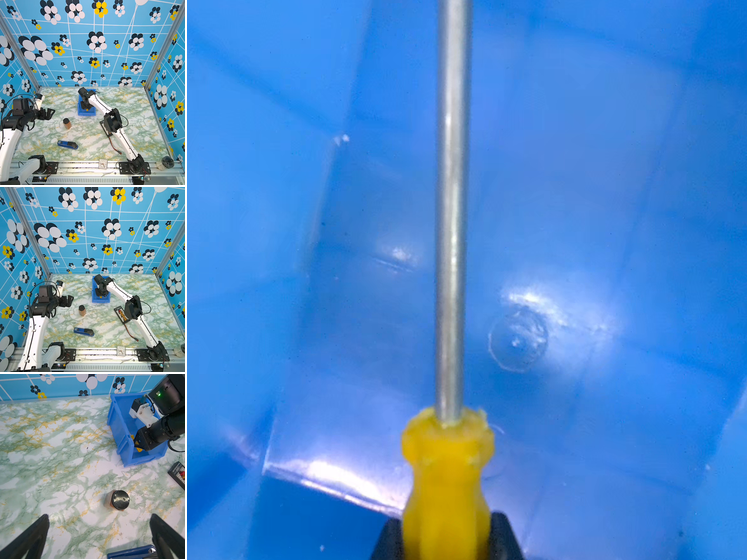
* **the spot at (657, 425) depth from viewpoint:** 126 mm
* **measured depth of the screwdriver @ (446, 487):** 77 mm
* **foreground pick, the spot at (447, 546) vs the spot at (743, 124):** the spot at (447, 546)
